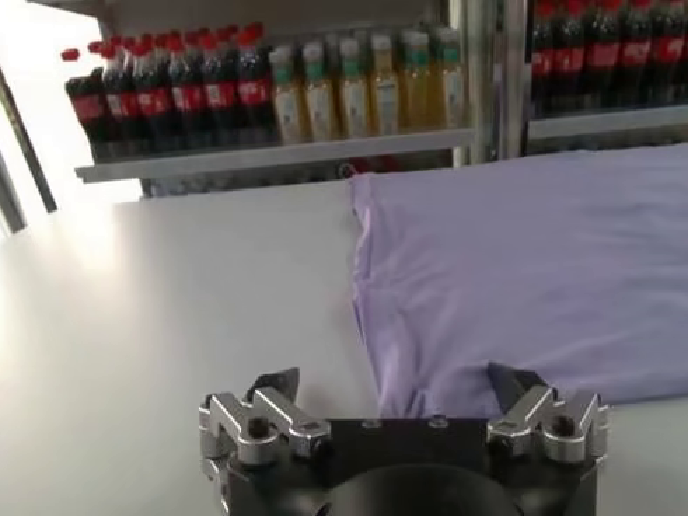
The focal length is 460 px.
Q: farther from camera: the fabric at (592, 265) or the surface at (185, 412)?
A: the fabric at (592, 265)
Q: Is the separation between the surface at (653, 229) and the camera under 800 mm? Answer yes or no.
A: yes
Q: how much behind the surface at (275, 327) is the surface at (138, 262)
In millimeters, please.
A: 104 mm
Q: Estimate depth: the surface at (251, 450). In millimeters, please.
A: 153 mm
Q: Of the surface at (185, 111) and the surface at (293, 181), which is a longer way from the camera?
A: the surface at (293, 181)
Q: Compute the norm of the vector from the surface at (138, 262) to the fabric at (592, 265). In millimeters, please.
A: 348 mm
